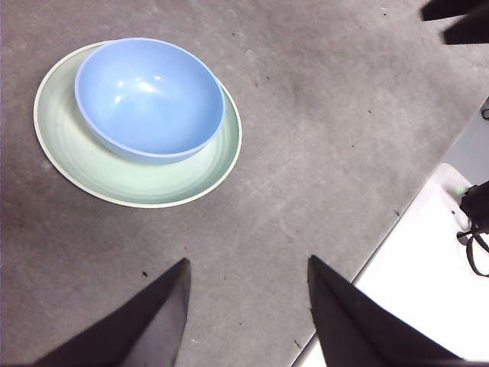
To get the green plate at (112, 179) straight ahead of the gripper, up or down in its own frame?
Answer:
down
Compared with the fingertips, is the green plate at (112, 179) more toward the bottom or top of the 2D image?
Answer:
top
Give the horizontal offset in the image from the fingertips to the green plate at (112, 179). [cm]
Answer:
13.1 to the left
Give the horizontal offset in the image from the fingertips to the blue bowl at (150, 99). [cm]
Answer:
11.2 to the left
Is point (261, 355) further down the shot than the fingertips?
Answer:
yes
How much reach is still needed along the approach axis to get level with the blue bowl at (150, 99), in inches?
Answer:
11.4
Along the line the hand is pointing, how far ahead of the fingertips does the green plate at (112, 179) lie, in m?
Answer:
0.206
